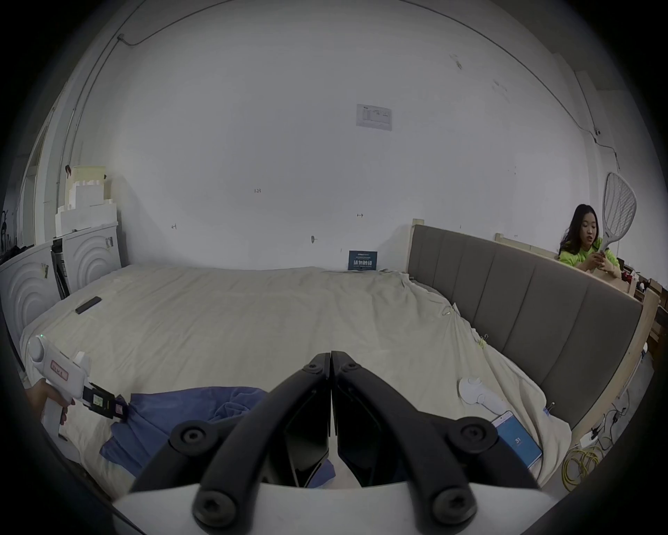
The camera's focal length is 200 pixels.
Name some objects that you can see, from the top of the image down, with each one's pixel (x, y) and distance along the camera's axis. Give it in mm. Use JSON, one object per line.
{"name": "dark blue box", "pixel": [358, 260], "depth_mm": 1220}
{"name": "white handheld device", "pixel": [471, 390], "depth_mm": 302}

